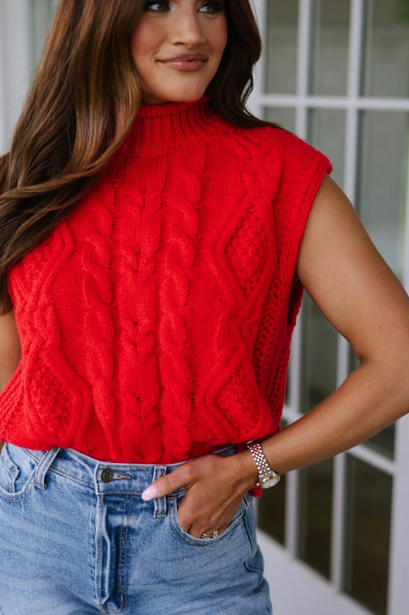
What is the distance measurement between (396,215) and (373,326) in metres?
0.73

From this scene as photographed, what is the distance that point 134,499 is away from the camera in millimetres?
1124

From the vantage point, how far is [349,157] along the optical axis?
1.80m

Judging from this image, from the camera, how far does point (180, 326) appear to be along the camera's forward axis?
1.11 meters

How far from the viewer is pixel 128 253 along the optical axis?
114 centimetres

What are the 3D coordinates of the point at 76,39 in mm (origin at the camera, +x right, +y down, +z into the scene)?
(-226, -473, 1158)

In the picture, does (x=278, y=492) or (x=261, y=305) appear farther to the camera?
(x=278, y=492)

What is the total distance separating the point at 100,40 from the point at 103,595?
3.12ft

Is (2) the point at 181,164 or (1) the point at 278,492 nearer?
(2) the point at 181,164

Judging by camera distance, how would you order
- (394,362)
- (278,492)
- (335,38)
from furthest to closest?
(278,492) → (335,38) → (394,362)

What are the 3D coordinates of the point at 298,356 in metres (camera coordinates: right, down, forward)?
(0.31, 0.16, 2.13)

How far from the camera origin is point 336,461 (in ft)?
6.46

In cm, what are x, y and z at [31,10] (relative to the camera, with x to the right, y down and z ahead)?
(-86, -148, 327)

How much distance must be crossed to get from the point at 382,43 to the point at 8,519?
4.64 feet

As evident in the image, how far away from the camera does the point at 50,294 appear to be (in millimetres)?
1145

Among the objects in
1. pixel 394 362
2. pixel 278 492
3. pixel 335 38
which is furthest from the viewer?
pixel 278 492

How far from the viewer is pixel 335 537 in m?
2.00

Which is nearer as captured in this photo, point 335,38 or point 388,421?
point 388,421

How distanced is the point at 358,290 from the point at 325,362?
3.29ft

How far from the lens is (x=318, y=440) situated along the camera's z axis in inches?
44.4

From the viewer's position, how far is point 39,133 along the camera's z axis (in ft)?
4.01

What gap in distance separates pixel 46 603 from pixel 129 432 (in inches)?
14.5

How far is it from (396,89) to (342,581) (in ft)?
4.72
